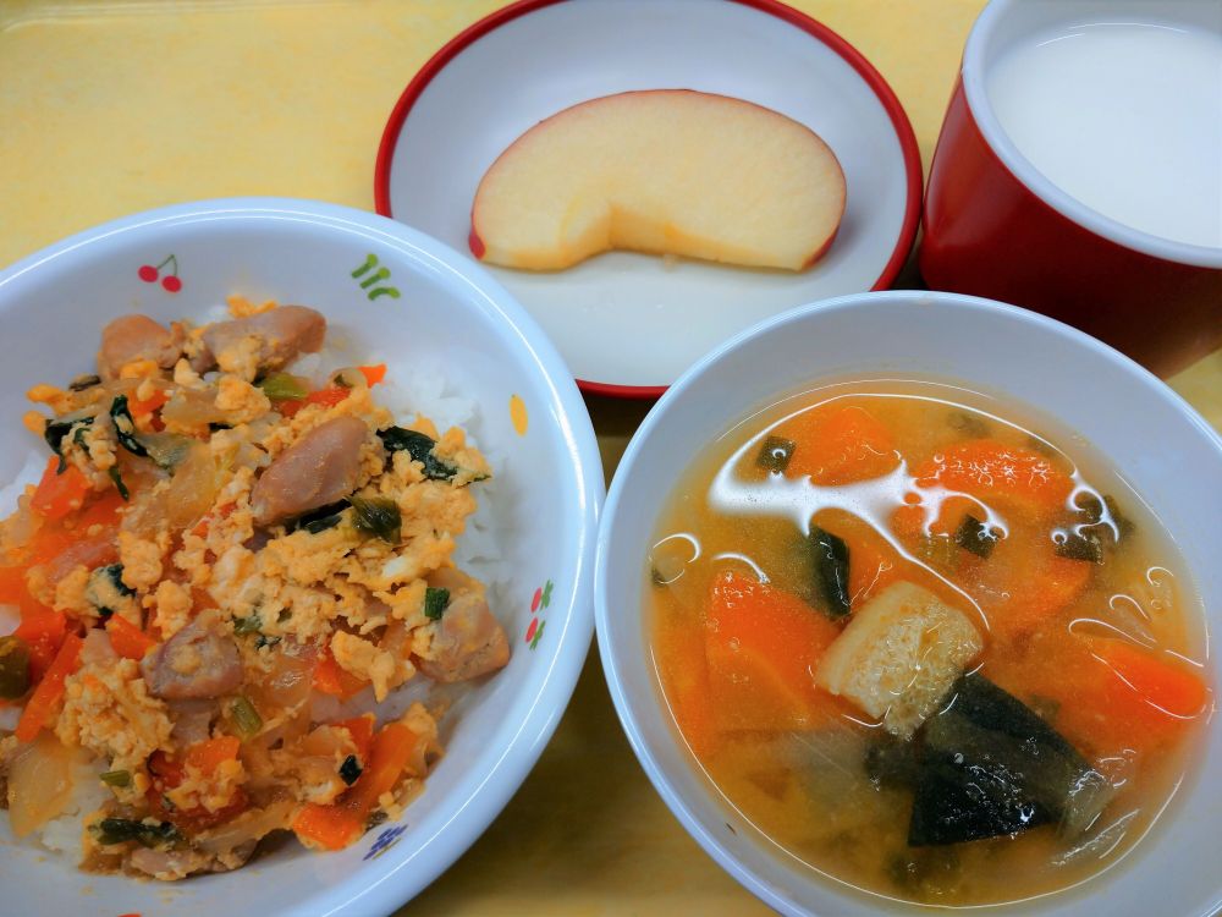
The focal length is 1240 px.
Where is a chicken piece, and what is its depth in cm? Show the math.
Location: (260, 340)
Edges: (192, 358), (325, 324)
Size in pixels = sqrt((325 - 192)^2 + (358 - 324)^2) = 137 px
Real size ≈ 2.3 cm
Depth = focal length * real size / size in pixels = 1240 * 2.3 / 137 = 20.8 cm
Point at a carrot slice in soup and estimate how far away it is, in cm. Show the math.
Location: (1000, 475)
Edges: (924, 462), (1072, 489)
Size in pixels = sqrt((1072 - 924)^2 + (489 - 462)^2) = 150 px
Real size ≈ 2.2 cm
Depth = focal length * real size / size in pixels = 1240 * 2.2 / 150 = 18.2 cm
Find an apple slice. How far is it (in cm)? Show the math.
Location: (661, 185)
Edges: (478, 192), (841, 177)
Size in pixels = sqrt((841 - 478)^2 + (192 - 177)^2) = 363 px
Real size ≈ 7.1 cm
Depth = focal length * real size / size in pixels = 1240 * 7.1 / 363 = 24.3 cm
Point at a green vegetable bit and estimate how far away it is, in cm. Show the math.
Location: (831, 571)
Edges: (818, 526), (840, 616)
Size in pixels = sqrt((840 - 818)^2 + (616 - 526)^2) = 93 px
Real size ≈ 1.3 cm
Depth = focal length * real size / size in pixels = 1240 * 1.3 / 93 = 17.3 cm
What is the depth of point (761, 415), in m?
0.187
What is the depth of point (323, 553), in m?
0.185
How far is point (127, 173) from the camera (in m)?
0.265
